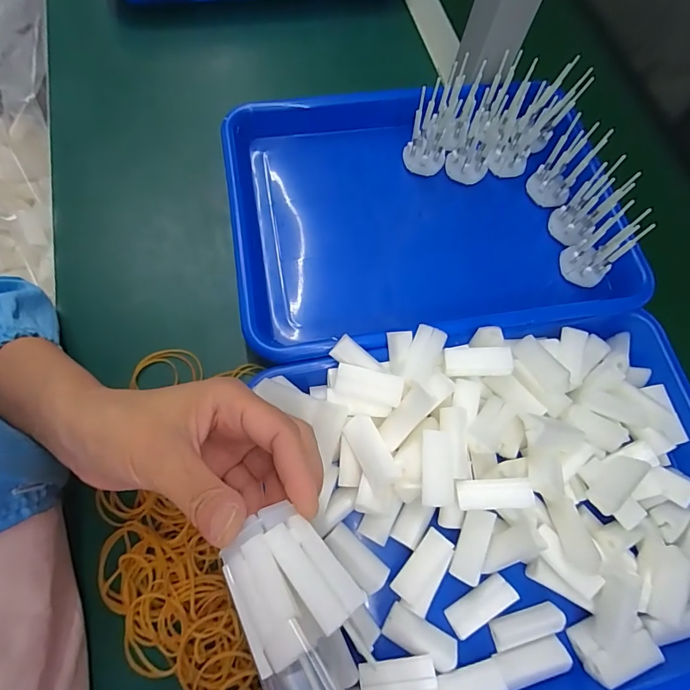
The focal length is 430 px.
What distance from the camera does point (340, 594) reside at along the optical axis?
17.2 centimetres

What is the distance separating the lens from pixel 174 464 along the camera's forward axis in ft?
0.635

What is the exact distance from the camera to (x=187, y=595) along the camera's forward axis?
0.863ft

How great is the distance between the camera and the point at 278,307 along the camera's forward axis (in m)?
0.345

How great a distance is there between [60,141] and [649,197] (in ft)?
4.198

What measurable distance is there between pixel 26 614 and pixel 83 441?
0.085m

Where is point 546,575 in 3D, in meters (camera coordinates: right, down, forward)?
(0.131, 0.149, 0.277)

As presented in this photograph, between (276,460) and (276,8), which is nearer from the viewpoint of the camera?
(276,460)

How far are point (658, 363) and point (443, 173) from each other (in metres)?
0.242

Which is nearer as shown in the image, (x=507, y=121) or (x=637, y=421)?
(x=637, y=421)

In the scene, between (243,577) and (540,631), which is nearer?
(243,577)

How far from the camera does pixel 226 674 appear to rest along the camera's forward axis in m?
0.253

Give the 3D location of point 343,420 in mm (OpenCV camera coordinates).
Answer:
(-1, 49, 280)

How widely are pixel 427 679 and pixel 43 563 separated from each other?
223 mm

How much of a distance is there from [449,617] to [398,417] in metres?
0.131

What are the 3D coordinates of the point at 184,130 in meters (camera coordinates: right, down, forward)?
(-0.156, -0.208, 0.417)

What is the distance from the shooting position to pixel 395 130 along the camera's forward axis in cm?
41.4

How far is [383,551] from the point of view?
0.936 ft

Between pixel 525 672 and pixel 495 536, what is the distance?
0.077 meters

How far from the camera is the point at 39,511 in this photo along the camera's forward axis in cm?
22.5

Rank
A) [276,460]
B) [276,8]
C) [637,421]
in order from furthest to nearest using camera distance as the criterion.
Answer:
[276,8] → [637,421] → [276,460]

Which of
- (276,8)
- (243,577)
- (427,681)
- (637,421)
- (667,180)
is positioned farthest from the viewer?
(667,180)

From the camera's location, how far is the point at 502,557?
275mm
